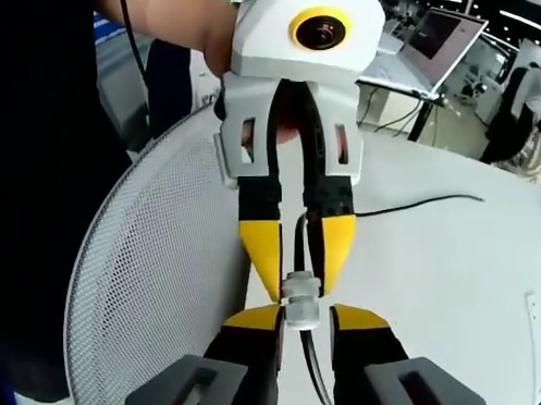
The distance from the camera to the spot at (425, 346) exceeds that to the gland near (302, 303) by 110mm.
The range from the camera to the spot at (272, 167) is 117mm.
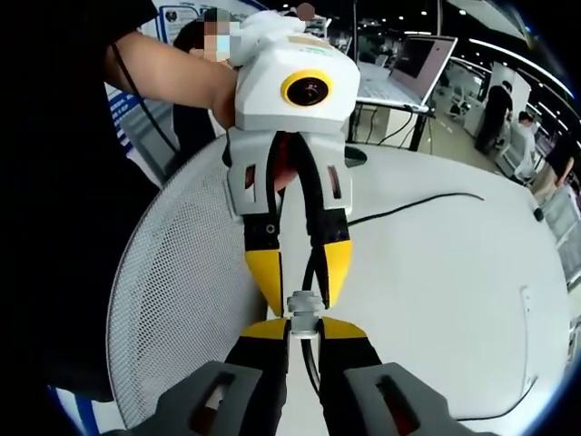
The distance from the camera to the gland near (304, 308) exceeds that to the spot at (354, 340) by 31mm.
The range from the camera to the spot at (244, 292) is 261mm.
